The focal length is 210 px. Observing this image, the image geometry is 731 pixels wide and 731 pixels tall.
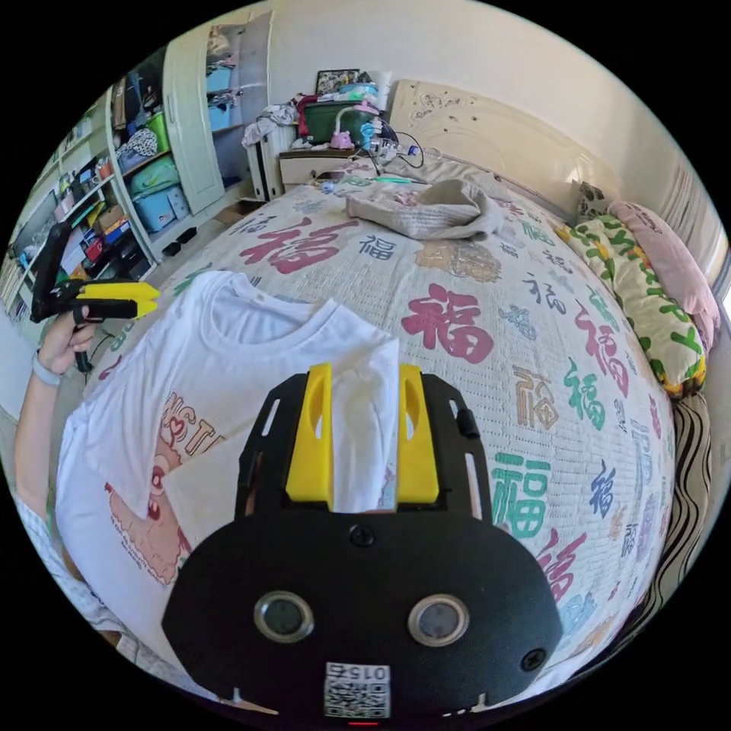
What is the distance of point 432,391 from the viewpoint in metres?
0.094

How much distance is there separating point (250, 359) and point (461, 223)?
494 mm

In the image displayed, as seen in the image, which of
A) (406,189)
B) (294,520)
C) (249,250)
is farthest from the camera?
(406,189)

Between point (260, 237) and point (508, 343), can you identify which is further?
point (260, 237)

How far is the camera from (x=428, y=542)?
0.042 m

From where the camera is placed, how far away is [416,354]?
273 mm

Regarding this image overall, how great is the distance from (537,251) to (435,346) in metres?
0.596

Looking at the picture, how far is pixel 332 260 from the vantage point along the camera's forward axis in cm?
35.9

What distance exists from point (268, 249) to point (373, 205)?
249 millimetres

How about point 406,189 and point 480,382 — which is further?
point 406,189

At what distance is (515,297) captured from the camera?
1.131ft

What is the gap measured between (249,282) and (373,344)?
0.252 metres

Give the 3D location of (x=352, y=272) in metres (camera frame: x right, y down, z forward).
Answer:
(-0.020, -0.166, 0.344)

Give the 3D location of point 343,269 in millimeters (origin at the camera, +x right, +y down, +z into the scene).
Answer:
(-35, -176, 349)

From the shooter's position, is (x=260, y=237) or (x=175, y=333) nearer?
(x=175, y=333)

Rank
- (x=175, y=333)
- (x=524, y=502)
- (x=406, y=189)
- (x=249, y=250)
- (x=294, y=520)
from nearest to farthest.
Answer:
(x=294, y=520) < (x=524, y=502) < (x=175, y=333) < (x=249, y=250) < (x=406, y=189)

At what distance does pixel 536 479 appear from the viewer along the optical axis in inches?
7.62

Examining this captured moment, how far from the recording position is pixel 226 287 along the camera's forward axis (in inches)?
12.86

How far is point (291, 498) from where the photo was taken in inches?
2.28

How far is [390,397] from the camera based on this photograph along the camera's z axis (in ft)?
0.794

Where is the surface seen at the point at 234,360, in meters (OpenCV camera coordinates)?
(-0.173, -0.013, 0.256)

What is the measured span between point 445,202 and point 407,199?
0.345 ft

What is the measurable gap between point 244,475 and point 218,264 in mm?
497
